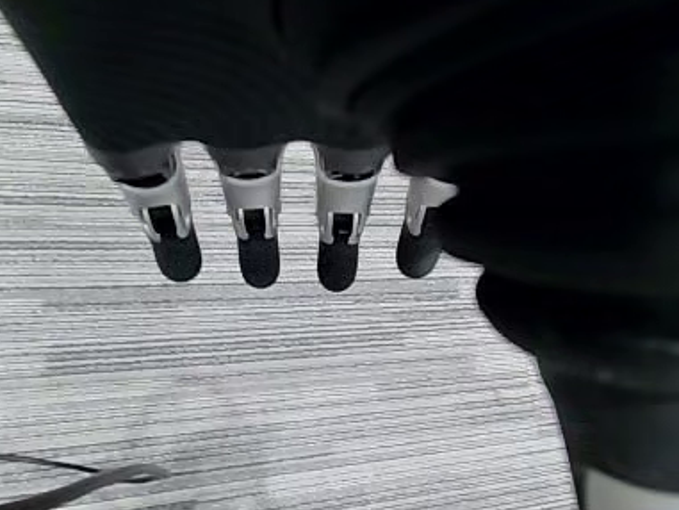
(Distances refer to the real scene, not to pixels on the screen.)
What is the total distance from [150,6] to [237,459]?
0.60 meters

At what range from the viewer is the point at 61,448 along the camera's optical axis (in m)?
0.55

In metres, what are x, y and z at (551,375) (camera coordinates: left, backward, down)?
(-0.026, -0.067, 0.015)

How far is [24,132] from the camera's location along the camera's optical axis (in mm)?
673

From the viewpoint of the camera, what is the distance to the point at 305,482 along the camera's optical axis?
2.039 ft

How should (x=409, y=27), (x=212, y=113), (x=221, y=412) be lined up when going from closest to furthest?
(x=409, y=27) → (x=212, y=113) → (x=221, y=412)

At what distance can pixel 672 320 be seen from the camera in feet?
0.14

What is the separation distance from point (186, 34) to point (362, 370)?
0.65 metres

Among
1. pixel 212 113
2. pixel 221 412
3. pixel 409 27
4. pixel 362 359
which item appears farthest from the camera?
pixel 362 359

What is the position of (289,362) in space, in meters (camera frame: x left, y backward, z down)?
(0.060, -0.671, 0.133)

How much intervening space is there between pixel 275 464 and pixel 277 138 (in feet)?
1.91

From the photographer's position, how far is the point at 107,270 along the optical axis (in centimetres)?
64.2

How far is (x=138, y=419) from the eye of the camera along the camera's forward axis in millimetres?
588

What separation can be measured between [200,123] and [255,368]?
0.59 m

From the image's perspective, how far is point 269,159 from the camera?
13.7cm

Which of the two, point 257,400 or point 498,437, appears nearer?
point 257,400

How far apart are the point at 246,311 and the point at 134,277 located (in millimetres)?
135

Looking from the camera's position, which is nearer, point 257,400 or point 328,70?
point 328,70

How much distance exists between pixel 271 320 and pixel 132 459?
22.8 centimetres

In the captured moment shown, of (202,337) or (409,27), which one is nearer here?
(409,27)

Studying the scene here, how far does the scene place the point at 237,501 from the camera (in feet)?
1.93

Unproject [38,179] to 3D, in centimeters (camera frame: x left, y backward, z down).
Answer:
(34.4, -65.7, -8.4)

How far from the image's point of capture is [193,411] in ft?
2.00
